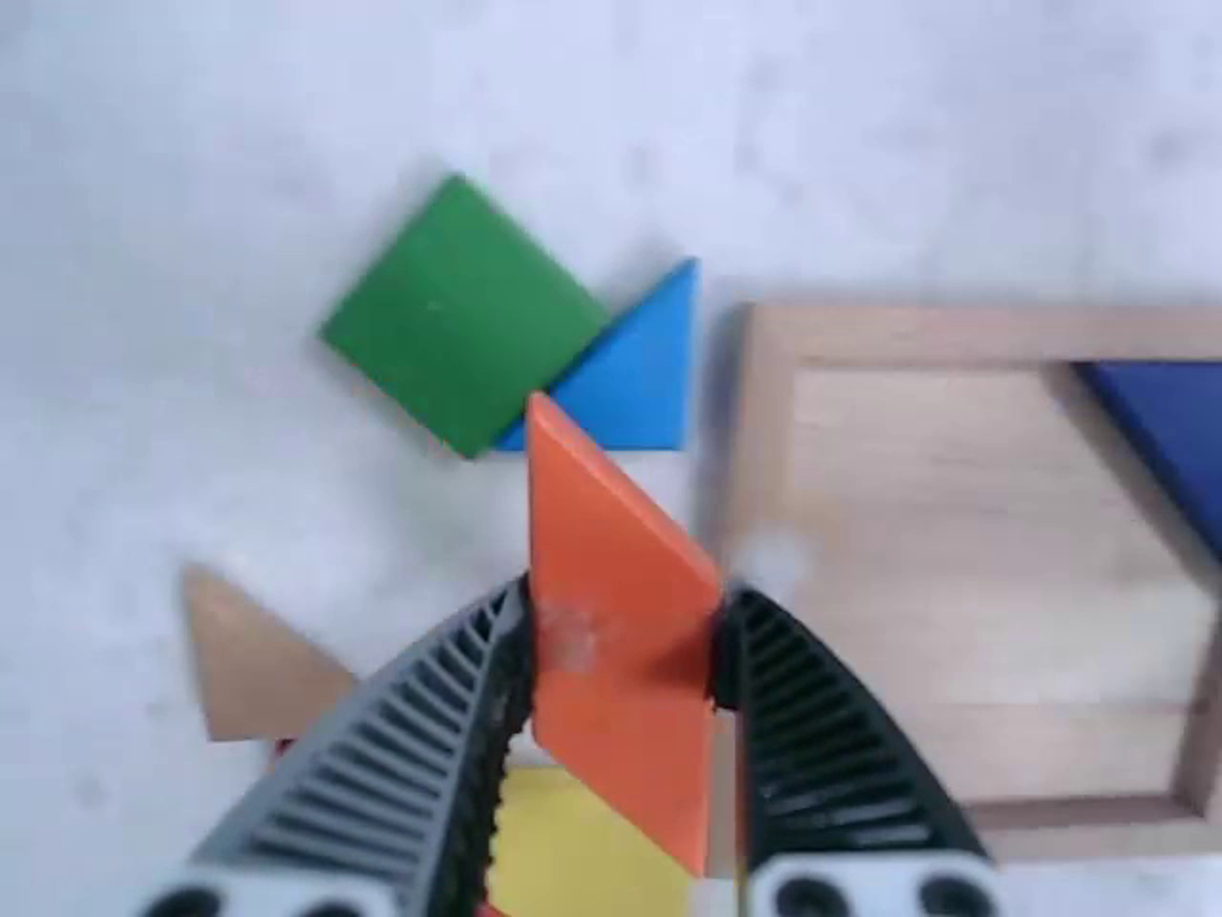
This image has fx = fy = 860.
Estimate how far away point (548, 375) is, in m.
0.15
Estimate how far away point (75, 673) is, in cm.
16.8
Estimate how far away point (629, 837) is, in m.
0.18
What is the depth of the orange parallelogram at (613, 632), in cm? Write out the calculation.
Real size ≈ 2.5 cm
Edges: (532, 635), (712, 630)
Apparent size = √((712 - 532)² + (635 - 630)²) = 180 px
Distance from the camera = focal length × real size / apparent size = 860 × 2.5 / 180 = 11.9 cm
